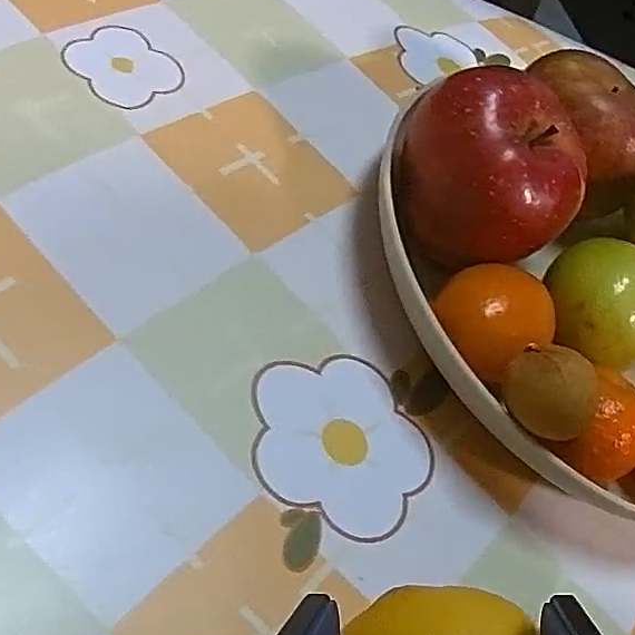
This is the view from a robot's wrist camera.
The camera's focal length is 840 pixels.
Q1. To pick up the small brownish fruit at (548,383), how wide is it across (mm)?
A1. 27 millimetres

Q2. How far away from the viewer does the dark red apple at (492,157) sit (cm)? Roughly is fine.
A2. 24 centimetres

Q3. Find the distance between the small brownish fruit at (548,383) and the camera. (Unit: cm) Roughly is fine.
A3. 22 centimetres

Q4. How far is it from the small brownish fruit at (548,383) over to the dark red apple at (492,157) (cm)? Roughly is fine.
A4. 7 centimetres

